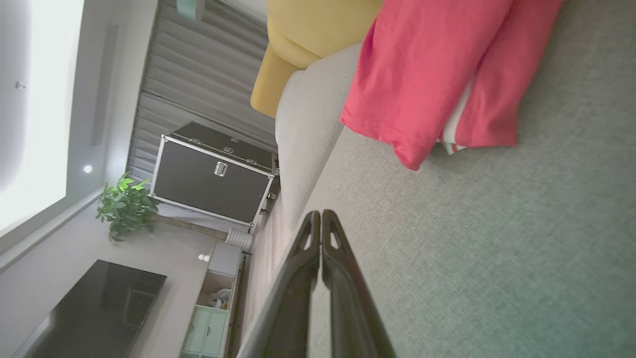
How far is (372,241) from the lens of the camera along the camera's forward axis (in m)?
0.21

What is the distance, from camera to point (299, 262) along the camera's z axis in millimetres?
76

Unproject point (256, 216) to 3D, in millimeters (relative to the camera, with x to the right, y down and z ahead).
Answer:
(-744, 213, 2945)

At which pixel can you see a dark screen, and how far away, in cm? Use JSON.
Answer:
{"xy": [94, 313], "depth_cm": 206.1}

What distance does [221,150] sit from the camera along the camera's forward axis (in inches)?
106.50

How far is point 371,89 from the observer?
214 millimetres

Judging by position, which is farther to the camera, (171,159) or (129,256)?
(129,256)

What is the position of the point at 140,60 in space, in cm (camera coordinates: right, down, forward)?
(-221.8, -172.9, 296.8)

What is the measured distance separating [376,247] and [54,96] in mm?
3341

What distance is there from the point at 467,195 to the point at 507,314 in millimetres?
67

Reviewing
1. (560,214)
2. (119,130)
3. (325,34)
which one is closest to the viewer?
(560,214)

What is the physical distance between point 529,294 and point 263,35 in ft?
12.26

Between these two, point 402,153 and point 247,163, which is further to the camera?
point 247,163

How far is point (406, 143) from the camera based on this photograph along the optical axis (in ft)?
0.55

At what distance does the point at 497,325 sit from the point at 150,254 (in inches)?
140.64

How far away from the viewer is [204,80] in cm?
320.8

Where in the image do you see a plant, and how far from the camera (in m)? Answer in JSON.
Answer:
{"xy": [123, 206], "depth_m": 2.892}

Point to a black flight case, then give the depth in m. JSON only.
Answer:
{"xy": [213, 173], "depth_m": 2.619}

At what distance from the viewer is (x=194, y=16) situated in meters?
2.49

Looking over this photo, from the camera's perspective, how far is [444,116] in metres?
0.15

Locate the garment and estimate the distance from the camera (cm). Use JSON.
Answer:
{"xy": [437, 75], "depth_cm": 15.0}
